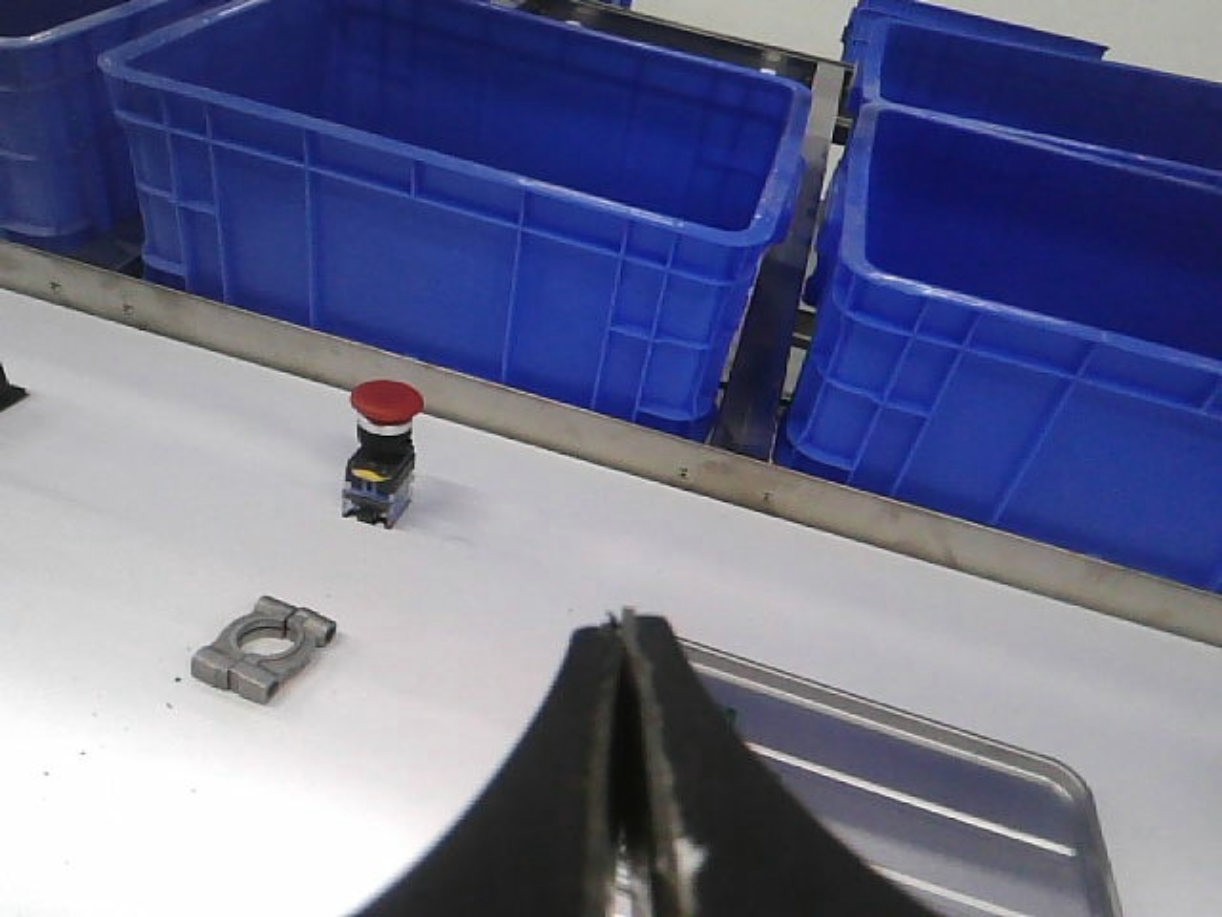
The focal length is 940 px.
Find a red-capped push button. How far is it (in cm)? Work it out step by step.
Pixel: (388, 402)
Edges: (352, 403), (424, 403)
Apparent size = 424 − 352 = 72 px
Real size ≈ 3.8 cm
Depth = focal length × real size ÷ apparent size = 940 × 3.8 ÷ 72 = 49.6 cm
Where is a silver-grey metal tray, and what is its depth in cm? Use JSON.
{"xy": [978, 822], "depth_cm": 43.3}
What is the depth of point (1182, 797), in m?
0.476
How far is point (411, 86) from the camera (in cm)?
85.3
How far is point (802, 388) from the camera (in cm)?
61.8
